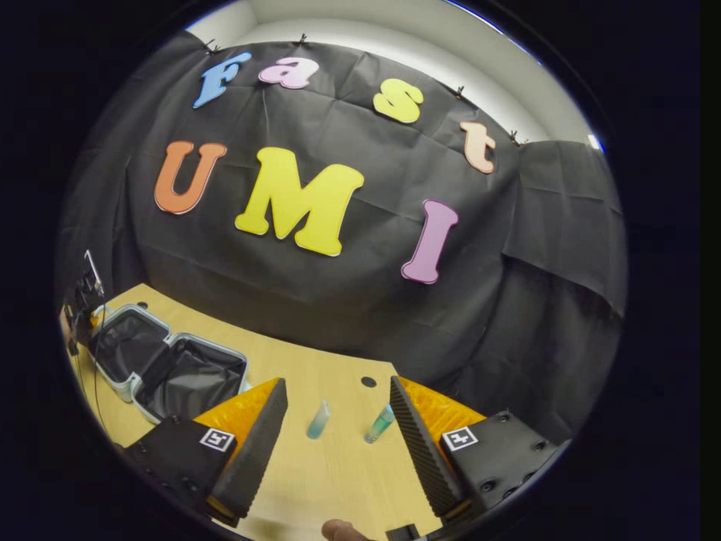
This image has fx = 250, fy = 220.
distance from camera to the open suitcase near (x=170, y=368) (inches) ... 15.6
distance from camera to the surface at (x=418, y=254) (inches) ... 30.5
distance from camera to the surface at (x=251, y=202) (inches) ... 25.9
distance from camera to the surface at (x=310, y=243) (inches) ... 28.0
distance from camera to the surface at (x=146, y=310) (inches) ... 19.7
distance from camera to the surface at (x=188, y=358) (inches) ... 18.2
